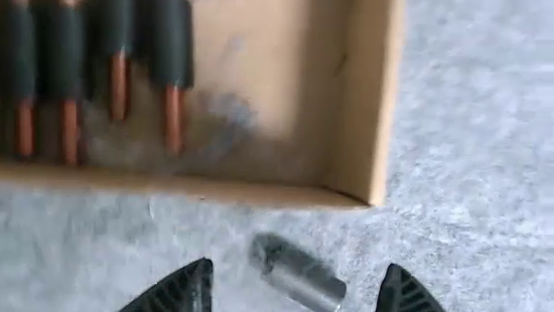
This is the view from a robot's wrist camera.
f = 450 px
- Where along the depth axis is the cardboard box, counting from the camera? Report lengths in cm.
- roughly 16.5cm
- Give an estimate of the overall length of the loose dark sleeve. Report lengths in cm.
- roughly 4.5cm
- The loose dark sleeve is how far from the camera? Report lengths in cm.
- roughly 18.8cm
